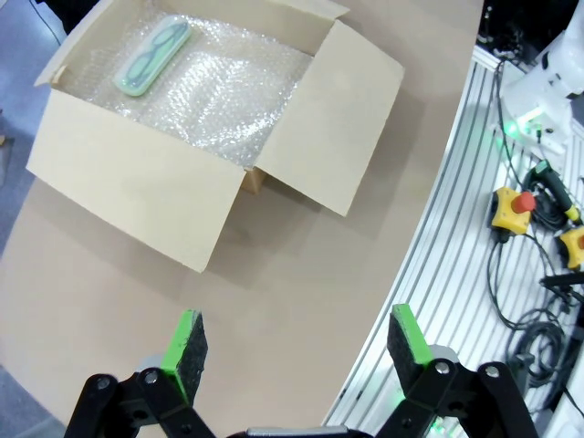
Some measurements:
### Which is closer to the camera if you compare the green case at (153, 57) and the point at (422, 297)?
The green case at (153, 57)

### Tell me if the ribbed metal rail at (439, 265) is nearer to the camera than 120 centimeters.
Yes

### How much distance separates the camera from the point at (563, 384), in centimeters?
About 56.8 centimeters

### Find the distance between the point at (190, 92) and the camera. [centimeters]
About 46.0 centimeters

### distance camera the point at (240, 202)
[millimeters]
About 455 millimeters

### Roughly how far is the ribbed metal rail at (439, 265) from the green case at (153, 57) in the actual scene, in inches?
About 25.6 inches

